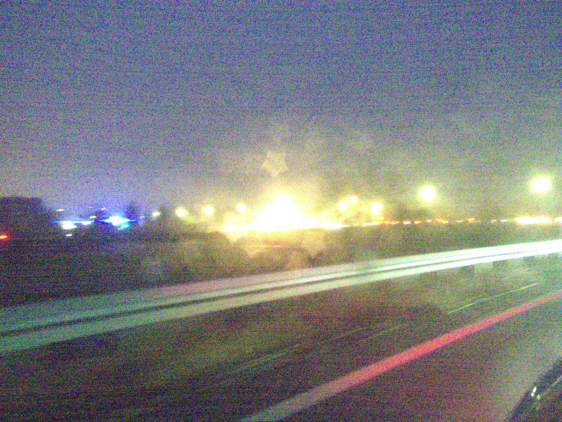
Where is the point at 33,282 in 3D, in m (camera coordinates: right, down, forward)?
(-24.54, 6.80, 33.81)

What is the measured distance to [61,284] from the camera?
32457 millimetres

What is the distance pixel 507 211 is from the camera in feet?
240

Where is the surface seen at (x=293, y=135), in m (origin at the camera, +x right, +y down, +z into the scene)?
(0.09, -0.50, 2.42)

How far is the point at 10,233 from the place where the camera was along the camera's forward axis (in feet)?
214

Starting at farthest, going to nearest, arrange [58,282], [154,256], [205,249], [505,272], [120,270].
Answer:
[205,249] → [154,256] → [120,270] → [58,282] → [505,272]

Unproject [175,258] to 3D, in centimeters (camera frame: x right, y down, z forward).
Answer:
(-1688, 728, 5521)

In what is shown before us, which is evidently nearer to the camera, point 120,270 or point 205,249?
point 120,270

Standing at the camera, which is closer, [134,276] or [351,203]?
[134,276]

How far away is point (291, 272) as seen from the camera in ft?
131

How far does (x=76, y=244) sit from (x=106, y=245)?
6.13m

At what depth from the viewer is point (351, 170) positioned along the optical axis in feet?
248

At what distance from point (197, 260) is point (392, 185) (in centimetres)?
4406

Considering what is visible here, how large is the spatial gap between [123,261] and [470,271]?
5132cm

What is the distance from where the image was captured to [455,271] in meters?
8.87

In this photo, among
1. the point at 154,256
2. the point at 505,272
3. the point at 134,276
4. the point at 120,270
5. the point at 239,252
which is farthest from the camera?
the point at 239,252

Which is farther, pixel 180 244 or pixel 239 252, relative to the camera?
pixel 180 244

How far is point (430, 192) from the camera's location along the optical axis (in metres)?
16.0

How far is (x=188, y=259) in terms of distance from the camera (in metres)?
54.1

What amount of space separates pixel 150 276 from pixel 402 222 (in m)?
29.7

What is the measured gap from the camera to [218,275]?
124ft

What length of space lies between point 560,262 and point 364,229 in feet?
218

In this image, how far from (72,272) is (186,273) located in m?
13.5
